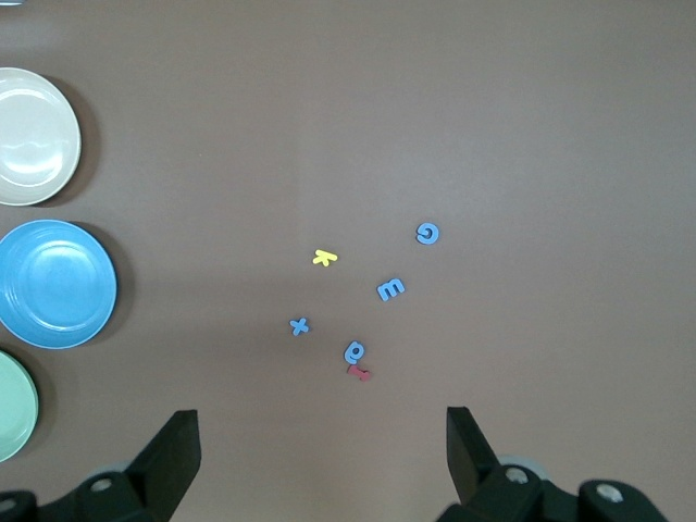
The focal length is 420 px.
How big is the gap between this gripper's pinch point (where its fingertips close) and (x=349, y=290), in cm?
48.2

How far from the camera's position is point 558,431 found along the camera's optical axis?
653 mm

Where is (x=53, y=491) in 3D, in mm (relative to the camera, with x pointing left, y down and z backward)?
(492, 379, -693)

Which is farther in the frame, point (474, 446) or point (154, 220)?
point (154, 220)

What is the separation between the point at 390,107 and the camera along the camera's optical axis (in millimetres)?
617

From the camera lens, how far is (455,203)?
2.057 ft

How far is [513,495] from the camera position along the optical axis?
0.097 metres

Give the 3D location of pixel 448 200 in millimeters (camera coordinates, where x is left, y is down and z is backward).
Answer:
(-146, -93, -627)

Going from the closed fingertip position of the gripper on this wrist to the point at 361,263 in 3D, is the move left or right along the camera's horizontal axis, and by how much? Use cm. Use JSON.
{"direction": "right", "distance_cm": 2.8}

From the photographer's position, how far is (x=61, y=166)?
62.6 centimetres

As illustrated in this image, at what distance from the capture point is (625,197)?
2.023 ft

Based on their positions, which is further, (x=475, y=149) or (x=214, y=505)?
(x=214, y=505)

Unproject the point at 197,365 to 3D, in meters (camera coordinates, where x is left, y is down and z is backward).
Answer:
(0.242, 0.163, -0.664)

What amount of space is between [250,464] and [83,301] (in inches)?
14.61

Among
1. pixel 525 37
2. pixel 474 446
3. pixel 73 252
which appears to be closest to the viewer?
pixel 474 446

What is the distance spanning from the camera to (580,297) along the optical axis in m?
0.633

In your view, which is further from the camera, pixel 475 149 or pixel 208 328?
pixel 208 328

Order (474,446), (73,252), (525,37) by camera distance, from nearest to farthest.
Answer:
(474,446)
(525,37)
(73,252)

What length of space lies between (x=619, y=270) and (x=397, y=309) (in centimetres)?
33.8

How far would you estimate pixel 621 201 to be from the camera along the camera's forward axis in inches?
24.31

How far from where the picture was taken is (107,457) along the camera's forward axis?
26.94 inches

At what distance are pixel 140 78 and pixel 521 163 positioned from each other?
58.2 centimetres

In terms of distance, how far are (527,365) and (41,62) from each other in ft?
2.859

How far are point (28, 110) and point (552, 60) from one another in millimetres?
780

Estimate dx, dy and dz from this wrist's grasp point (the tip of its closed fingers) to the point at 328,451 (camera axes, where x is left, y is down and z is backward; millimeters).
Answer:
(23, 242, -506)

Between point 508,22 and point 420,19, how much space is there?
127 mm

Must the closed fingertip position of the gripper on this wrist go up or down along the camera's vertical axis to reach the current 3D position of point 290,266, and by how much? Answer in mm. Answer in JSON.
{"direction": "up", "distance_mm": 53}
